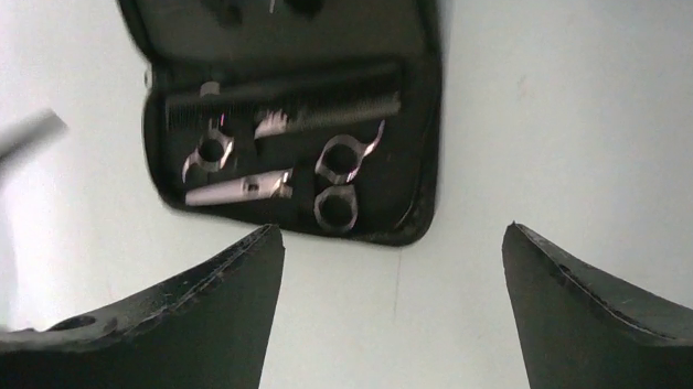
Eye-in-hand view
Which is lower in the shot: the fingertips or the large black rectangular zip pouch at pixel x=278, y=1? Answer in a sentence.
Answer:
The fingertips are lower in the shot.
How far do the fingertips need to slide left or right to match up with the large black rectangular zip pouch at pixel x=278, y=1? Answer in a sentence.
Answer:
The arm's lateral step to align the jaws with the large black rectangular zip pouch at pixel x=278, y=1 is 6.1 centimetres left.
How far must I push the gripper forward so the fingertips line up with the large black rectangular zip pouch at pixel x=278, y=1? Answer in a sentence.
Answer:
To be level with the large black rectangular zip pouch at pixel x=278, y=1, the gripper must still advance 15.1 centimetres.
